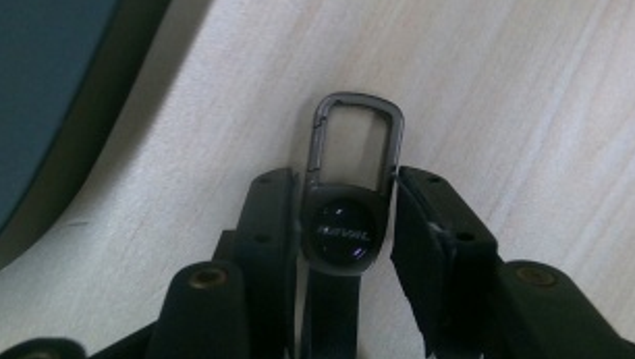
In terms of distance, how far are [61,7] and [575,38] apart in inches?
4.93

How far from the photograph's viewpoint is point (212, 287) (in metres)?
0.06

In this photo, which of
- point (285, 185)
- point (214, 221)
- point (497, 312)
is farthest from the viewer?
point (214, 221)

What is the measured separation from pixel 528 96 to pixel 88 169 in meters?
0.11

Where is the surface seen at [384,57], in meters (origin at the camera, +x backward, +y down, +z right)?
(-0.111, -0.030, 0.016)

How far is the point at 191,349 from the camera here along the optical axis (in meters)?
0.05

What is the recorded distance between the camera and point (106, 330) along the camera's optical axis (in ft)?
0.36

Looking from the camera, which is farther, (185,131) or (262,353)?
(185,131)

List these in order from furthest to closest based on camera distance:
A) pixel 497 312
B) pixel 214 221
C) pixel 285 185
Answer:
pixel 214 221
pixel 285 185
pixel 497 312

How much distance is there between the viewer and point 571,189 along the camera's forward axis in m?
0.12

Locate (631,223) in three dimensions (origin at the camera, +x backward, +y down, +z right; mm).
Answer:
(-125, 12, 86)

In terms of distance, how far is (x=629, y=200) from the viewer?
0.12 metres

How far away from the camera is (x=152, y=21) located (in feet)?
0.32

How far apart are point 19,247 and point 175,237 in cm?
3.4

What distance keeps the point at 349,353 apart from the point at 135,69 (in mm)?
77

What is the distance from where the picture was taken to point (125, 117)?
0.10 m

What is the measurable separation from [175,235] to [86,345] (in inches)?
1.42

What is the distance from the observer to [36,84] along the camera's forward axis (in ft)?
0.33

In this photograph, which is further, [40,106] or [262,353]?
[40,106]

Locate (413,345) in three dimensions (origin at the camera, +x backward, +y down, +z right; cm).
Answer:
(-12.2, 4.5, 2.6)

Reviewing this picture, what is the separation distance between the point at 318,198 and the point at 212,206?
0.109ft

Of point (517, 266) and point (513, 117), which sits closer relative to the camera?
point (517, 266)

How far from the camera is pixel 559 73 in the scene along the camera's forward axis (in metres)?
0.12
